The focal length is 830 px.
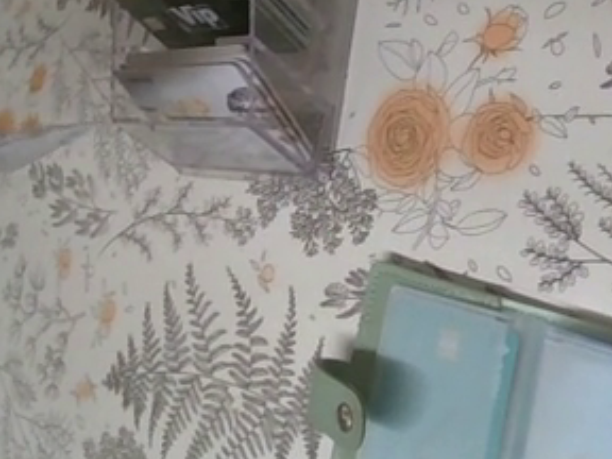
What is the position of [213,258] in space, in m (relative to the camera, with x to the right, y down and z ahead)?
(-0.043, 0.013, 0.398)

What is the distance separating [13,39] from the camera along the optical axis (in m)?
0.588

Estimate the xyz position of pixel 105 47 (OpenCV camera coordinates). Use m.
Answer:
(-0.121, -0.109, 0.494)

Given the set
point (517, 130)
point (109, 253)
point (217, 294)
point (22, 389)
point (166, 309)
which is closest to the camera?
point (517, 130)

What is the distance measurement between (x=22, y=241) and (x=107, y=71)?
0.126 meters

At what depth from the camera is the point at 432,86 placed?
12.42 inches

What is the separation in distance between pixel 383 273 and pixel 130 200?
18.7 centimetres

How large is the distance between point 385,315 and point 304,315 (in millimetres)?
49

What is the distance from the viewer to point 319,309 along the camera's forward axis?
346 mm

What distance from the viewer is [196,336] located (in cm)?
40.1

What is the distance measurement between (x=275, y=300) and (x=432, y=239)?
0.087m

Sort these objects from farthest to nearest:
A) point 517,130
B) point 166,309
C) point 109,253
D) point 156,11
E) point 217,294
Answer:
1. point 109,253
2. point 166,309
3. point 217,294
4. point 156,11
5. point 517,130

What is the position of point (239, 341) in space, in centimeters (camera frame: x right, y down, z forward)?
(-2.9, 4.8, 37.8)

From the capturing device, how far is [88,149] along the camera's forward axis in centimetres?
49.2

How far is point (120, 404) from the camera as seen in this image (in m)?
0.438

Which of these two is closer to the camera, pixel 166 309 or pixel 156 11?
pixel 156 11

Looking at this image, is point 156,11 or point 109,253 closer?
point 156,11

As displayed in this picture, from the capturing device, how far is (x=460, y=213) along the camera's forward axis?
0.986 ft

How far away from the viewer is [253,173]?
0.372 meters

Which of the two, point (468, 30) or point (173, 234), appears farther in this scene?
point (173, 234)

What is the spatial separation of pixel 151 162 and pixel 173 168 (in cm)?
2.0

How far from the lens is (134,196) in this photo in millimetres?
450

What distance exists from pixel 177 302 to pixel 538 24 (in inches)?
8.69
